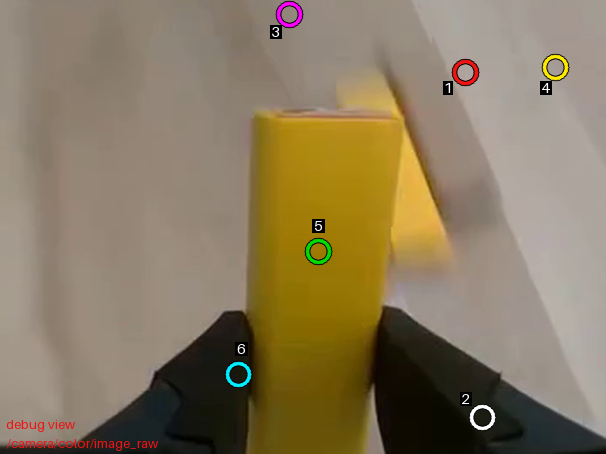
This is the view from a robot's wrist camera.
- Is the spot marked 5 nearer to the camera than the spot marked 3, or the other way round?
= spot marked 5
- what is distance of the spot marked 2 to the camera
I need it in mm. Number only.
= 66
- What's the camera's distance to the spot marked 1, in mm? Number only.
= 259
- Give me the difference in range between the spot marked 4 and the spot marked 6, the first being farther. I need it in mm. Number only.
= 181
